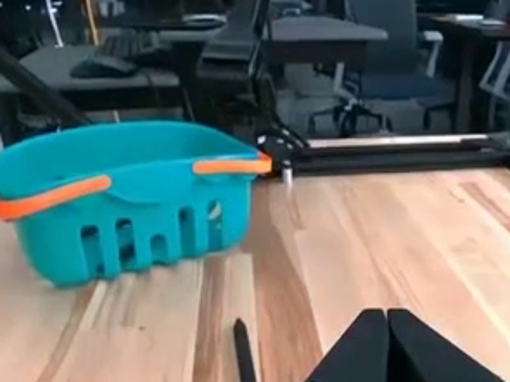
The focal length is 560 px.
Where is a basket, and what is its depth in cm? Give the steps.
Position in the image: (121, 194)
Endpoints: (13, 221), (269, 164)
Span in pixels = sqrt((269 - 13)^2 + (221 - 164)^2) = 262 px
True span: about 20.8 cm
Distance = focal length * true span / span in pixels = 560 * 20.8 / 262 = 44.5 cm
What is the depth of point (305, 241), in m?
0.56
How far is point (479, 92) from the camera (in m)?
3.43
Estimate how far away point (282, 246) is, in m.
0.55
